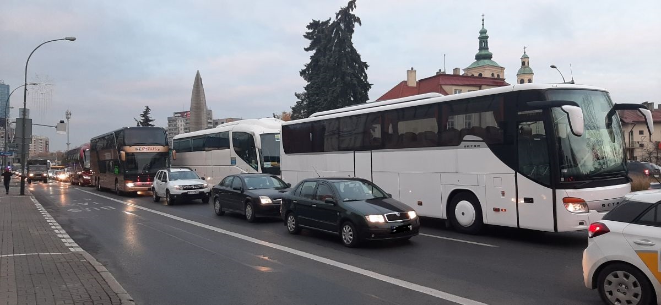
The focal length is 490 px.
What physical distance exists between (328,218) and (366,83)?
3297cm

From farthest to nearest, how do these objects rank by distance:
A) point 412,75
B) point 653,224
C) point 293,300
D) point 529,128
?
point 412,75 → point 529,128 → point 293,300 → point 653,224

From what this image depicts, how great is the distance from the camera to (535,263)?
28.1ft

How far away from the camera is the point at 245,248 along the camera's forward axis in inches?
408

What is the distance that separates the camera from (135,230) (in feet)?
44.5

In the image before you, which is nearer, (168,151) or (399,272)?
(399,272)

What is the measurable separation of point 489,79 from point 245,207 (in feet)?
235

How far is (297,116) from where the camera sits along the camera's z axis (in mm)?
51719

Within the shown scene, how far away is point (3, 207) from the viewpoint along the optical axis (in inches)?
828

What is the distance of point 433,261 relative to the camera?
8.78 metres

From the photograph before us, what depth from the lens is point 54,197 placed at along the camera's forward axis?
94.2 feet

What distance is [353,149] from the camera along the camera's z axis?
1538 cm

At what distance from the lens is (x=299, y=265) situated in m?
8.61

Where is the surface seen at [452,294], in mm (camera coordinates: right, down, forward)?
(1644, 1911, 6566)

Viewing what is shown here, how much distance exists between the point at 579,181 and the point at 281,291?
6.59 metres

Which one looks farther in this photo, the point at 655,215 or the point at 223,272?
the point at 223,272

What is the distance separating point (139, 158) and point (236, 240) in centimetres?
1798

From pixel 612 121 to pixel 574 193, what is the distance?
6.75ft

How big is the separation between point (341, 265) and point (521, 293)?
306 centimetres

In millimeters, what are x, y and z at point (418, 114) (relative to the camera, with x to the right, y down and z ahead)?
(2373, -1013, 13078)

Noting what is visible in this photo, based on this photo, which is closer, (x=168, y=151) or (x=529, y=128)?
(x=529, y=128)

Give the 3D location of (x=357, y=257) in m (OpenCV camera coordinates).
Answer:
(0.50, 1.99, 9.20)

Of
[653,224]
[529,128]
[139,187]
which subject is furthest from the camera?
[139,187]
